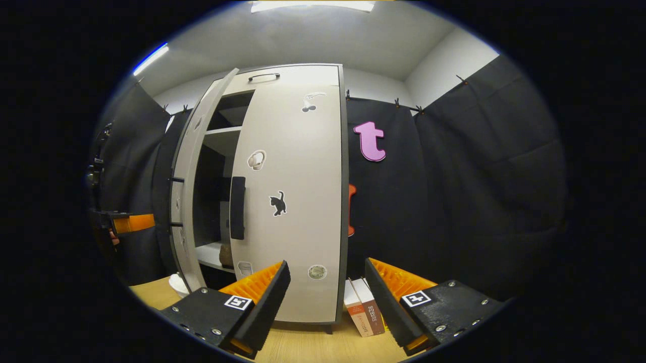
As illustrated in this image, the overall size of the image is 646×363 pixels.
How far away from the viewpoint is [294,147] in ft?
1.156

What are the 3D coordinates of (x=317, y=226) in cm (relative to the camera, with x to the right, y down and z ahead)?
(-1.4, 9.8, 32.6)

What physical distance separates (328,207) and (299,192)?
7.1cm

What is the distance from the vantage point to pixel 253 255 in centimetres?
30.6

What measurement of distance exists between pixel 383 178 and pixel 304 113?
0.616 metres

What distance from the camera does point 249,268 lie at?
11.78 inches

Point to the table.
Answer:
(303, 348)

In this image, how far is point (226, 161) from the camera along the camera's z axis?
2.185 ft

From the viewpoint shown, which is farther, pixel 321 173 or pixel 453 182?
pixel 453 182

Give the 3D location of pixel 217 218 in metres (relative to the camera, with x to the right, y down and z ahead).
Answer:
(-0.484, 0.172, 0.605)

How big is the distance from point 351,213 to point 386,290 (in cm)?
73.7

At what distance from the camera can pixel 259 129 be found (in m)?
0.358

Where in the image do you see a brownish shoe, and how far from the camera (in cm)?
[226,255], 30.8 cm

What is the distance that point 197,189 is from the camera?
0.471 m

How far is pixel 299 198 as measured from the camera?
0.334 m

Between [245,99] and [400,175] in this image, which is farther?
[400,175]

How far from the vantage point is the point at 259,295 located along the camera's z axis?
0.263 feet

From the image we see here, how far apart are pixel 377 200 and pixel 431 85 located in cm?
165.2

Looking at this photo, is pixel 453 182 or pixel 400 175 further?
pixel 400 175
